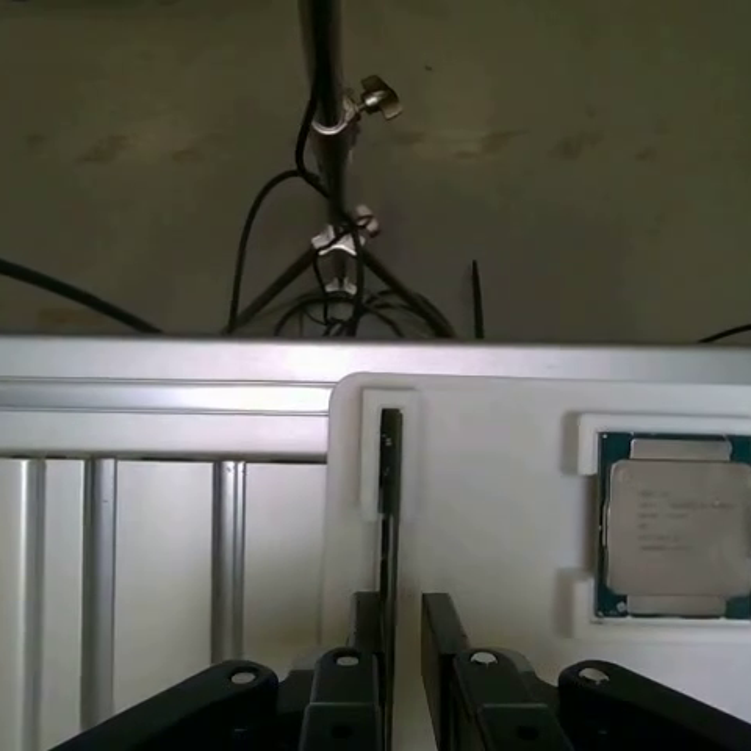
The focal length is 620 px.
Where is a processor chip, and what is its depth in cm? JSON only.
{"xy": [678, 493], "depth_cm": 17.1}
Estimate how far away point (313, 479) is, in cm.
19.1
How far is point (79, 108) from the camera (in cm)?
105.1
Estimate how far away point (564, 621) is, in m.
0.181
